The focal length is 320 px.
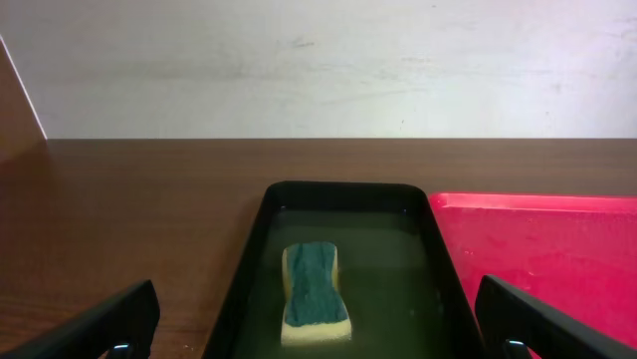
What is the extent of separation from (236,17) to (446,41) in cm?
35.2

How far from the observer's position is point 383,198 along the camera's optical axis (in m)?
0.40

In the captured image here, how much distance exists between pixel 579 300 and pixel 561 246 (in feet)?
0.25

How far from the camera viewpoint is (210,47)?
0.56 m

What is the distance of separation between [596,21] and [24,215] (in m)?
0.89

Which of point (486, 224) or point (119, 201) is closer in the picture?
point (486, 224)

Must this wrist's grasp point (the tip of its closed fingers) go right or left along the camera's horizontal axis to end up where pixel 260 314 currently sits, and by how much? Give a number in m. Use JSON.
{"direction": "left", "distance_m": 0.050}

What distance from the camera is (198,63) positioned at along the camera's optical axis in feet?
1.87

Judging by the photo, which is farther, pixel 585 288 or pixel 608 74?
pixel 608 74

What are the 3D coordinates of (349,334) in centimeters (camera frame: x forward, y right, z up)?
(25.0, 2.4, -12.0)

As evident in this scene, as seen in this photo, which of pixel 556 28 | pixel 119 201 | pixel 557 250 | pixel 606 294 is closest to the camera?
pixel 606 294

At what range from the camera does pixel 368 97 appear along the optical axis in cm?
59.0

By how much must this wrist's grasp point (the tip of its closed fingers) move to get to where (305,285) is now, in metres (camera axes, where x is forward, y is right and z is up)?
(0.176, -0.011, -0.055)

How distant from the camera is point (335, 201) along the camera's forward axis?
404mm

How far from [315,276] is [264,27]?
43.3 centimetres

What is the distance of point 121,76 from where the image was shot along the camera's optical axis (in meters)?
0.58

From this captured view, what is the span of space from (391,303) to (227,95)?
0.47 meters

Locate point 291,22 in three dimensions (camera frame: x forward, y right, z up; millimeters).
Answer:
(532, -46, 260)

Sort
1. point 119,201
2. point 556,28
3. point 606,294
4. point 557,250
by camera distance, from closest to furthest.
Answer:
point 606,294, point 557,250, point 119,201, point 556,28

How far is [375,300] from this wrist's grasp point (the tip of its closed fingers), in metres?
0.22

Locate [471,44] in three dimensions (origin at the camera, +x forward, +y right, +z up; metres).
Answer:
(0.539, 0.256, 0.228)

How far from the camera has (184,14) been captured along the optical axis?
531mm

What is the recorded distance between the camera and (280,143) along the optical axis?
1.991ft

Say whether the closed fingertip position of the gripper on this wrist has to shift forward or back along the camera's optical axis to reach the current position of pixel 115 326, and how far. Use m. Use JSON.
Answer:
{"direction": "back", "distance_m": 0.019}

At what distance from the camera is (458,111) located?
59.7cm

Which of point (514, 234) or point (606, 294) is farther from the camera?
point (514, 234)

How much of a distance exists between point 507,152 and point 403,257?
1.169ft
